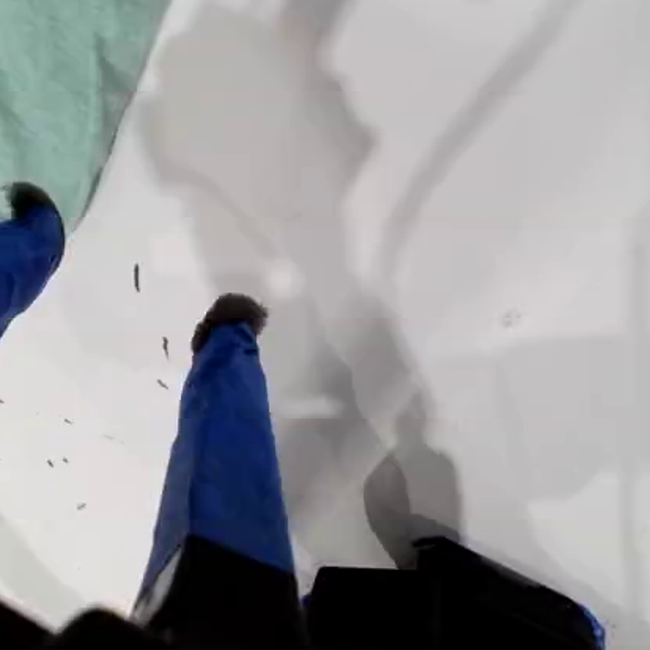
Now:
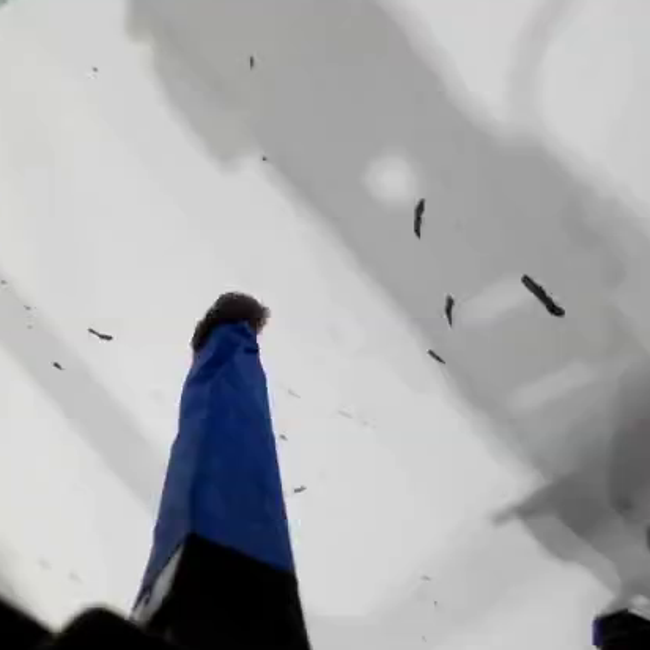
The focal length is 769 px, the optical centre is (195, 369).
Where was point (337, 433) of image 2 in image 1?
[97, 450]
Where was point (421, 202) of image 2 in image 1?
[132, 262]
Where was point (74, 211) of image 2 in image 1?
out of view
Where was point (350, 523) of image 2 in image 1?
[115, 530]
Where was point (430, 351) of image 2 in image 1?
[158, 380]
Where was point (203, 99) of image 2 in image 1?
out of view
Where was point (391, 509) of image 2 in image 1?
[143, 513]
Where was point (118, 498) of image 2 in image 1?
out of view
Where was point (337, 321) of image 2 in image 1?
[88, 356]
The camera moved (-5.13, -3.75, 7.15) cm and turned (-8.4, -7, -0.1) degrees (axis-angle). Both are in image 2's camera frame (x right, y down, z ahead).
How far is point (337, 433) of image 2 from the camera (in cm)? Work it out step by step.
Match in image 1: (97, 450)
Lens distortion: small
Corrected for the turn = (97, 450) rotated by (8.4, 7, 0.1) degrees = (192, 337)
Shift in x = 192 - 337 = -145 px
Pixels from centre = 192 - 195 = -3 px
Depth = (focal length × move right - pixels from centre × move ahead) / shift = (769 × (-5.13) - (-3) × 7.15) / (-145) = (-3944.97 - (-21.45)) / (-145) = -3923.52 / (-145) = 27.1 cm
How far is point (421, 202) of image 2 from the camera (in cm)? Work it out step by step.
Match in image 1: (132, 262)
Lens distortion: small
Corrected for the turn = (132, 262) rotated by (8.4, 7, 0.1) degrees = (226, 144)
Shift in x = 226 - 421 = -195 px
Pixels from centre = 226 - 195 = 31 px
Depth = (focal length × move right - pixels from centre × move ahead) / shift = (769 × (-5.13) - 31 × 7.15) / (-195) = (-3944.97 - 221.65) / (-195) = -4166.62 / (-195) = 21.4 cm
